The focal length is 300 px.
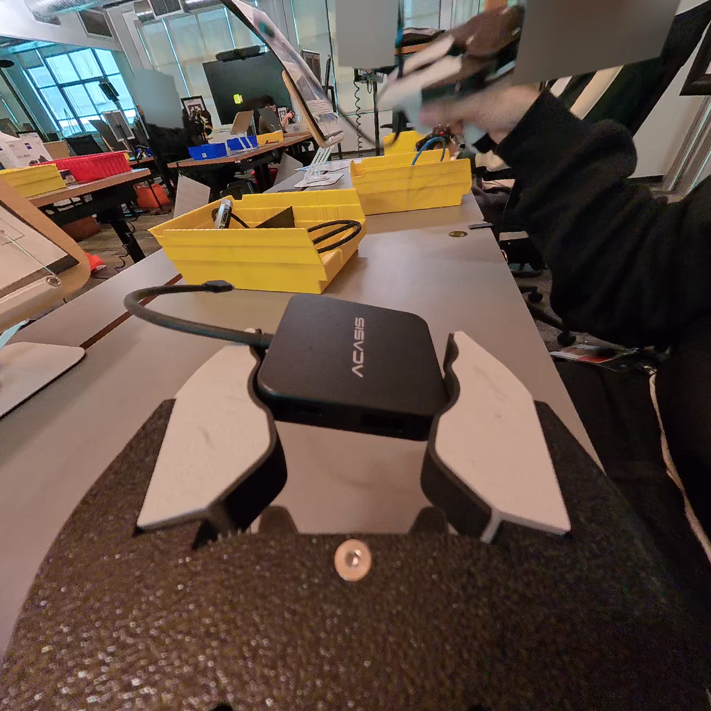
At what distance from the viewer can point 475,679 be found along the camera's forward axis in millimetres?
38

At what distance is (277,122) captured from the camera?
4.027 m

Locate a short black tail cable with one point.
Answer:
(173, 324)

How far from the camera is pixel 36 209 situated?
0.358m

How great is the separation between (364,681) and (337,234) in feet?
1.921

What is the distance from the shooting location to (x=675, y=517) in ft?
0.729

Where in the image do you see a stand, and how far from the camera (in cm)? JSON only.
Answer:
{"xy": [34, 250], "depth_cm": 33.7}

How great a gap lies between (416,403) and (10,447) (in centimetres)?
41.1

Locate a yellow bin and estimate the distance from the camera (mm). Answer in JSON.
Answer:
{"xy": [261, 246], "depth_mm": 422}

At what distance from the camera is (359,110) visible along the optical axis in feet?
14.086

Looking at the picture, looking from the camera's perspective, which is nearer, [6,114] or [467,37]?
[467,37]

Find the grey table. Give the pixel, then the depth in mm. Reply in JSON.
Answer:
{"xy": [415, 269], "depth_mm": 490}

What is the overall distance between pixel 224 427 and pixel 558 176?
407 mm

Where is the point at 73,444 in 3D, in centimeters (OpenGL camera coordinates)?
(-26.8, -8.5, -28.3)

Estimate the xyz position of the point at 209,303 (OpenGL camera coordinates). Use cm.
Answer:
(-23.5, 8.4, -48.0)

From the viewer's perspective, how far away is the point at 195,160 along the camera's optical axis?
286.1 cm

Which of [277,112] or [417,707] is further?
[277,112]

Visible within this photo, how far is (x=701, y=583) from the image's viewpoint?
0.634 feet

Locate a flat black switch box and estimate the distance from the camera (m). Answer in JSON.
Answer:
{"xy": [354, 357], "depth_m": 0.107}

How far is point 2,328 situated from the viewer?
0.297m

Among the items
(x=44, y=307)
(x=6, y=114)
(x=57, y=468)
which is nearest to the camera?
(x=57, y=468)

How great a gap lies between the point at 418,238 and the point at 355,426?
0.578 m
